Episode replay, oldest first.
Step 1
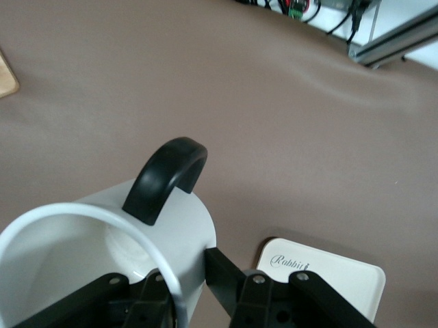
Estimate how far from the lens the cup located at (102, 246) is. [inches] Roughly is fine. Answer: 7 inches.
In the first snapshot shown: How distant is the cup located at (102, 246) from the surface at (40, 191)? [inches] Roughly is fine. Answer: 14 inches.
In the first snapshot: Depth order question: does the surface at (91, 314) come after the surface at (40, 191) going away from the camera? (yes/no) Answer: No.
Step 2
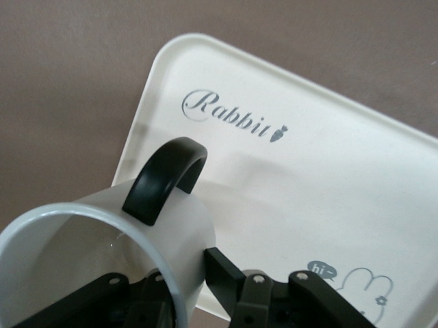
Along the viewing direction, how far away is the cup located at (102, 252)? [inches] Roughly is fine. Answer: 7 inches.
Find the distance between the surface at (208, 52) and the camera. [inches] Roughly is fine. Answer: 8 inches.
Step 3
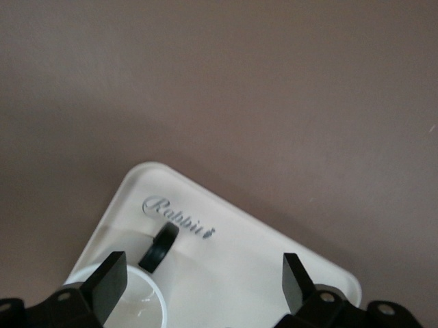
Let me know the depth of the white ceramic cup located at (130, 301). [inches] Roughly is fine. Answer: 12 inches.
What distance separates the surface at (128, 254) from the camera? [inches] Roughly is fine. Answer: 12 inches.
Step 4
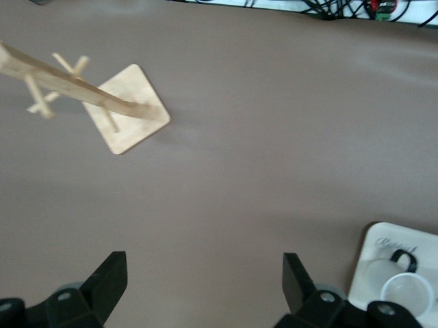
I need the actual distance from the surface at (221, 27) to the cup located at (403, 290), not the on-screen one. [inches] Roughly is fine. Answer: 28 inches.
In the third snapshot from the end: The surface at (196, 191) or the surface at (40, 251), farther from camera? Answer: The surface at (196, 191).
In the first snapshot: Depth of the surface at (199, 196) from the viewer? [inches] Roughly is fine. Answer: 20 inches.
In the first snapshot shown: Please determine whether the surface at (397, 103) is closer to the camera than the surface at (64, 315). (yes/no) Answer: No.
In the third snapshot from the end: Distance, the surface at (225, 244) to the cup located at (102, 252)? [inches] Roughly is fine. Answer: 4 inches.
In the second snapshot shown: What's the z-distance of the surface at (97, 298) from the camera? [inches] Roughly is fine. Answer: 4 inches.
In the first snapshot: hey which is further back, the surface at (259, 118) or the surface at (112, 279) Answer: The surface at (259, 118).
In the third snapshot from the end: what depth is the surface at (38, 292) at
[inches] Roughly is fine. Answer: 5 inches.
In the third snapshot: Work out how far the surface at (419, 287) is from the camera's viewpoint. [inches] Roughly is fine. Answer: 12 inches.
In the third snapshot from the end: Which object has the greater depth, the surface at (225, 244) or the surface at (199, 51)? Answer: The surface at (225, 244).
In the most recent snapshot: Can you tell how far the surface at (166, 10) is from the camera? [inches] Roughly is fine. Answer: 24 inches.
